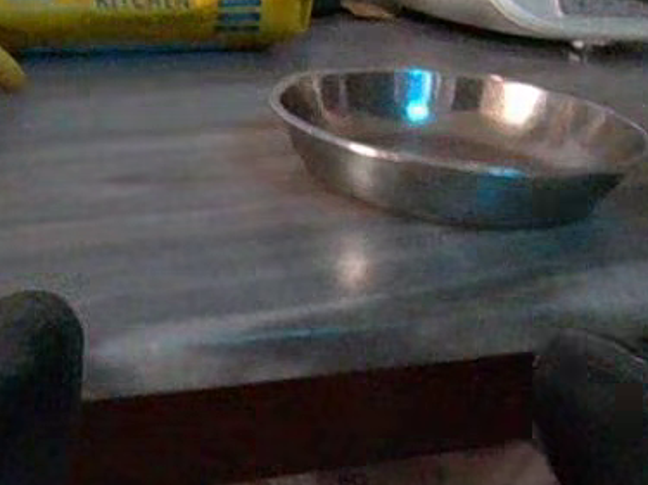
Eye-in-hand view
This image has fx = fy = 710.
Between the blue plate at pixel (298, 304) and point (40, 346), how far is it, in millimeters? I don't see the blue plate anywhere in the frame.
